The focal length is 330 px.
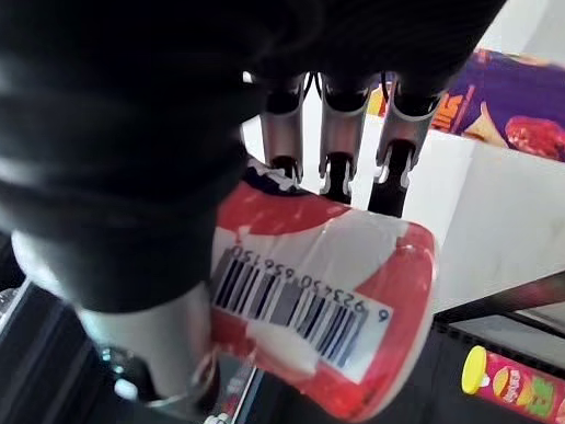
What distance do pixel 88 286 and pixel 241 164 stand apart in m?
0.039

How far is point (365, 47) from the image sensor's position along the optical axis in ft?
0.251

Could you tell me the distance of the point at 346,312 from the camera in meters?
0.087

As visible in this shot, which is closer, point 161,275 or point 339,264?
point 161,275

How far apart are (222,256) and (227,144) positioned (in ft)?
0.147

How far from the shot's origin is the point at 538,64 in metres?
0.207

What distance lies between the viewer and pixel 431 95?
0.119 metres

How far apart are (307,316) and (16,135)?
2.88 inches

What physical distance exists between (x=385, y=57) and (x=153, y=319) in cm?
8.1

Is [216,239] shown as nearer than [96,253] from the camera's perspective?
No

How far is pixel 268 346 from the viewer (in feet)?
0.300

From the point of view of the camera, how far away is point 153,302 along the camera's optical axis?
71mm

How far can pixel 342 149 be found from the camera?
0.151 meters

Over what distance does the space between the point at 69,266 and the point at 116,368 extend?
3.5cm

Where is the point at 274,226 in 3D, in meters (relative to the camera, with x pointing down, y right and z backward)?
(0.004, -0.002, -0.100)

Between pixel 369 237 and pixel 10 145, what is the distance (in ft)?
0.270

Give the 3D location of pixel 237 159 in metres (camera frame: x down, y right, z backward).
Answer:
(-0.010, -0.009, -0.065)

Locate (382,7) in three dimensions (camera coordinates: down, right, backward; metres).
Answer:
(-0.040, 0.020, -0.066)

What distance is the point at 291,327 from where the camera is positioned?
0.297 feet

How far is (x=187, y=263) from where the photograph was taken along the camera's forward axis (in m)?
0.070
